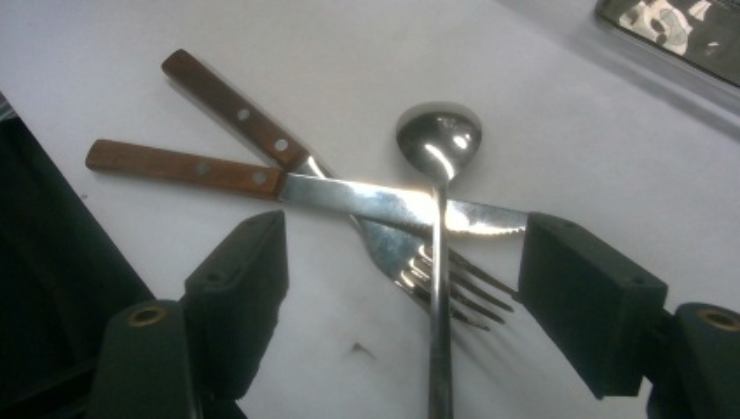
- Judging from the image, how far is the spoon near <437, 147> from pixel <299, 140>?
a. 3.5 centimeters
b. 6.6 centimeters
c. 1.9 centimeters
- b
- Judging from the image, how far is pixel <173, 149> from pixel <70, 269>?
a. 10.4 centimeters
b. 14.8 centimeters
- a
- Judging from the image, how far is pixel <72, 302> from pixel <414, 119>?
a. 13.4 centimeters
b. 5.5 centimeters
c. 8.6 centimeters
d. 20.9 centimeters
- d
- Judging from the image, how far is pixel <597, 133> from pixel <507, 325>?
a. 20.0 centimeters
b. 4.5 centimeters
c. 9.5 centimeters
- c
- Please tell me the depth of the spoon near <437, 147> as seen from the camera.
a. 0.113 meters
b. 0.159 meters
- b
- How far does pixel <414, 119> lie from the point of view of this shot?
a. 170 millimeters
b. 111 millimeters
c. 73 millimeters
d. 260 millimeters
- a
